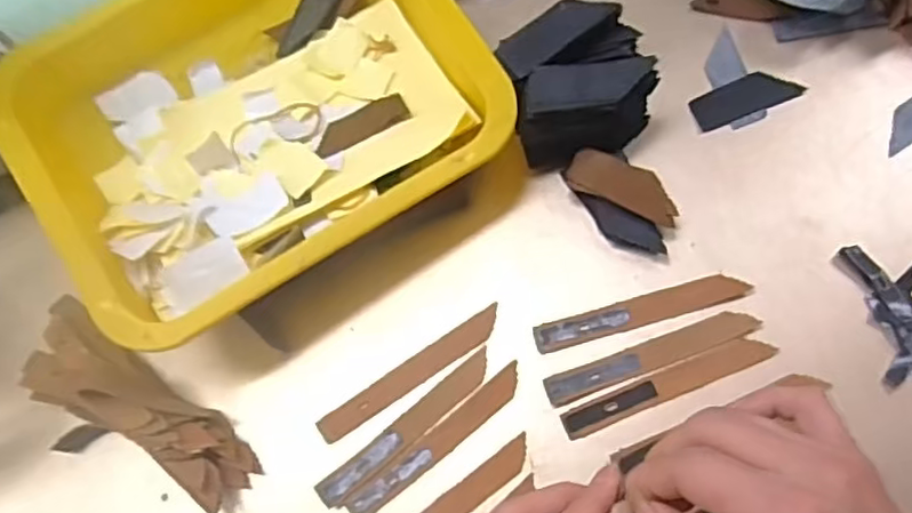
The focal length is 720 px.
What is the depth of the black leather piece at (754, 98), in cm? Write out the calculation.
Endpoints: (699, 129), (802, 85)
Physical size ≈ 6.9 cm
Apparent size = sqrt((802 - 699)^2 + (129 - 85)^2) = 112 px
Distance = focal length * physical size / apparent size = 720 * 6.9 / 112 = 44.4 cm
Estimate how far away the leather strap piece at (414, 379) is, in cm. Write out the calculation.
Endpoints: (321, 434), (496, 316)
Physical size ≈ 12.5 cm
Apparent size = sqrt((496 - 321)^2 + (434 - 316)^2) = 211 px
Distance = focal length * physical size / apparent size = 720 * 12.5 / 211 = 42.7 cm
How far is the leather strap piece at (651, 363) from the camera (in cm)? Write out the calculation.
Endpoints: (546, 395), (755, 318)
Physical size ≈ 12.8 cm
Apparent size = sqrt((755 - 546)^2 + (395 - 318)^2) = 223 px
Distance = focal length * physical size / apparent size = 720 * 12.8 / 223 = 41.3 cm
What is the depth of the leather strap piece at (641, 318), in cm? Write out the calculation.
Endpoints: (534, 342), (744, 281)
Physical size ≈ 12.8 cm
Apparent size = sqrt((744 - 534)^2 + (342 - 281)^2) = 219 px
Distance = focal length * physical size / apparent size = 720 * 12.8 / 219 = 42.1 cm
